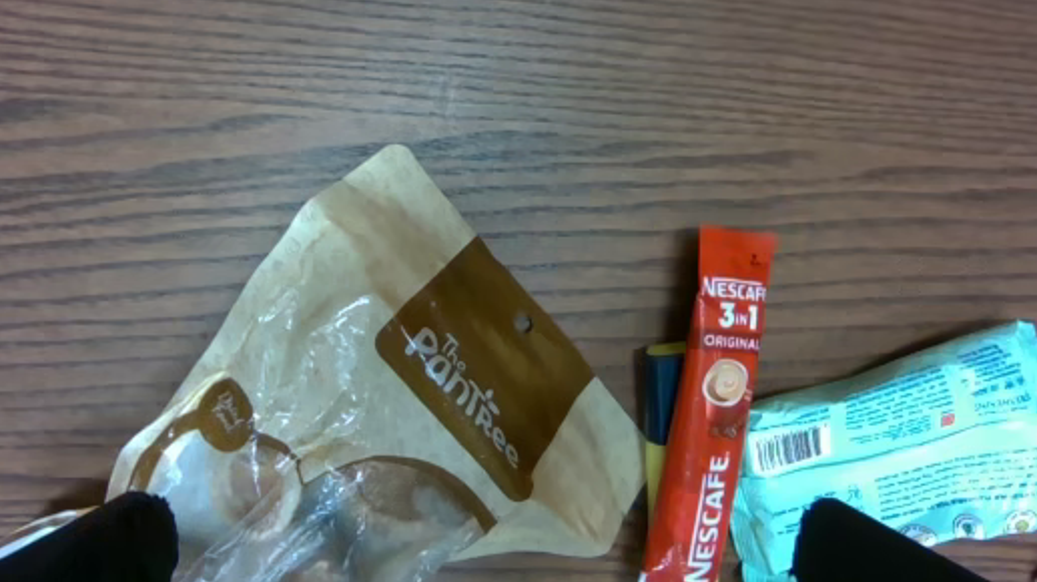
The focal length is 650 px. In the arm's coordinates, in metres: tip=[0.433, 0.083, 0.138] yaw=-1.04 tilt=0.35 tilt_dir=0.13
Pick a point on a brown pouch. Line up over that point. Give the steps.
Brown pouch: at (456, 358)
Where the gripper would land: (438, 365)
Gap right in the picture ≈ 0.006 m
Gap up in the picture ≈ 0.001 m
Picture right, in the arm's axes = (cos(yaw), sin(yaw)) = (cos(-1.04), sin(-1.04)) = (0.506, -0.862)
Picture up, in the arm's axes = (-sin(yaw), cos(yaw)) = (0.862, 0.506)
Move = gap right × picture right + gap up × picture up = 0.006 × (0.506, -0.862) + 0.001 × (0.862, 0.506) = (0.004, -0.005) m
New position = tip + move = (0.433, 0.083) + (0.004, -0.005) = (0.437, 0.078) m
Distance to move = √(0.004² + (-0.005)²) = 0.006 m
Lined up before the move (within 0.02 m)? 0.006 < 0.02, so yes
